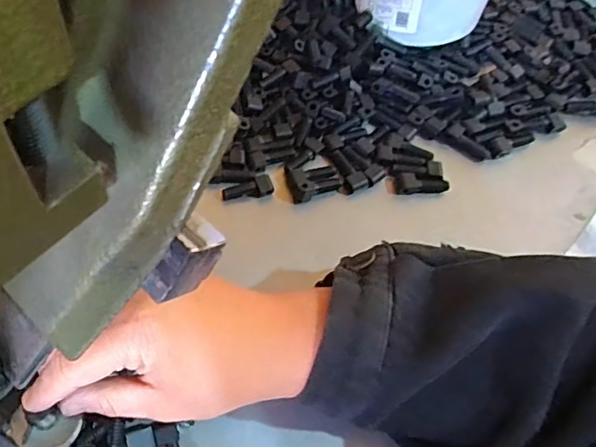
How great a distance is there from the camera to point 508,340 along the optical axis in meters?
0.271

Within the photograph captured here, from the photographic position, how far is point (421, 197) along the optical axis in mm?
409

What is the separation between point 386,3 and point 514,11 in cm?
13.2

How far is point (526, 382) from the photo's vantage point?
271mm

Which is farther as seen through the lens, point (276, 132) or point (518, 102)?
point (518, 102)

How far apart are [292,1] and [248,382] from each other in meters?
0.343

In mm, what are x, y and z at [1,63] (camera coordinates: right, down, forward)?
(-40, -22, 64)

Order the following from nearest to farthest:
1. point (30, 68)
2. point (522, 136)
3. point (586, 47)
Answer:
point (30, 68) < point (522, 136) < point (586, 47)

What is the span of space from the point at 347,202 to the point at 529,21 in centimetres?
24.9

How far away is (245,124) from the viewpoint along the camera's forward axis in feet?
1.271

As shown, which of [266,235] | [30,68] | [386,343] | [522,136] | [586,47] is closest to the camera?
[30,68]

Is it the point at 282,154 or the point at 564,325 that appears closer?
the point at 564,325

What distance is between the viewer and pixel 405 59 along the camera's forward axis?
0.452m

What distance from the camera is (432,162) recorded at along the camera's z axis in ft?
1.339

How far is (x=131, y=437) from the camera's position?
281mm

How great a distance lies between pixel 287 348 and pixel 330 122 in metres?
0.206

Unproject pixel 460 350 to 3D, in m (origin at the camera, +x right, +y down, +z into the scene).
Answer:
(0.070, 0.057, 0.264)

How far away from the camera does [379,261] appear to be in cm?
29.8

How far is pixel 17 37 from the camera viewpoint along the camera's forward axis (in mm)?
63

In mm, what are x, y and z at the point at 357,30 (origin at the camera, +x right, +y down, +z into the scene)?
(44, -158, 444)

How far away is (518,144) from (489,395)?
226 millimetres

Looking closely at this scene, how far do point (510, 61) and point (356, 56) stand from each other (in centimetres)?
12.9

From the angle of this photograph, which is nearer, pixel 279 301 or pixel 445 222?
pixel 279 301
